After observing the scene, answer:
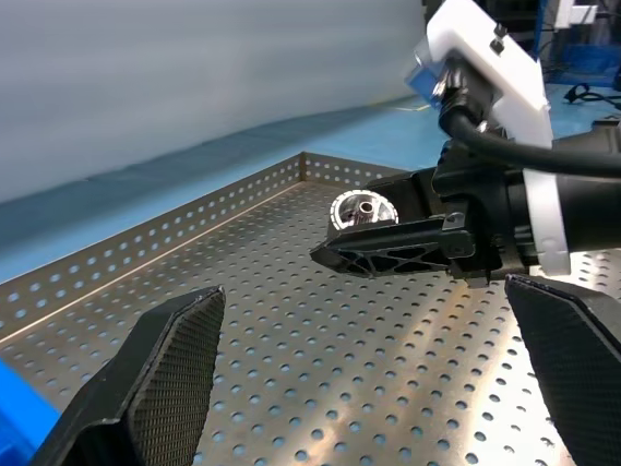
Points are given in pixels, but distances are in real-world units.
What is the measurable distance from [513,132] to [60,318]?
33.3 cm

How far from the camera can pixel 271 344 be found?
0.295 m

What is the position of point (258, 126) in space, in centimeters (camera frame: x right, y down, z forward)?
(-9.8, -20.3, 81.8)

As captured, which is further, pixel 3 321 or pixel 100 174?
pixel 100 174

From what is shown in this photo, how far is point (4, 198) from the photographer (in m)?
0.538

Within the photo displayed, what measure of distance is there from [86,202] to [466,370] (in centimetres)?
47.2

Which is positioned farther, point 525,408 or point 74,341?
point 74,341

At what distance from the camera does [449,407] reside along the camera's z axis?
241 mm

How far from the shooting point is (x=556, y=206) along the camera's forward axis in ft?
0.500

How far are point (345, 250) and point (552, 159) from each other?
0.110 m

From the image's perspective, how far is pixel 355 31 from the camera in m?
0.939

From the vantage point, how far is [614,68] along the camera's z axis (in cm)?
115.0

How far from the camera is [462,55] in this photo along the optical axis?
0.481 feet

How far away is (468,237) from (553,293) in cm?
7.4

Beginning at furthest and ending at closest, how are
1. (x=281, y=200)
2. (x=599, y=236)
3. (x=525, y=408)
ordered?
(x=281, y=200)
(x=525, y=408)
(x=599, y=236)

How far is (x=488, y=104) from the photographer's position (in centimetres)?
14.6

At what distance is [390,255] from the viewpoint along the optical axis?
0.638 ft

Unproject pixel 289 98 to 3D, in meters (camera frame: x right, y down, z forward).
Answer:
(-0.040, -0.267, 0.857)

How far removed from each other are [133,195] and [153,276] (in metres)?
0.206

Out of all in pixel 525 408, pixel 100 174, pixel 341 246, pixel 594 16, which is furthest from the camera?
pixel 594 16

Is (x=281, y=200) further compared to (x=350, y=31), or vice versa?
(x=350, y=31)

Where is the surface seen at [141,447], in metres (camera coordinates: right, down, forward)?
(-0.025, 0.032, 0.064)

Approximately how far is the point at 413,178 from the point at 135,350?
0.176 m
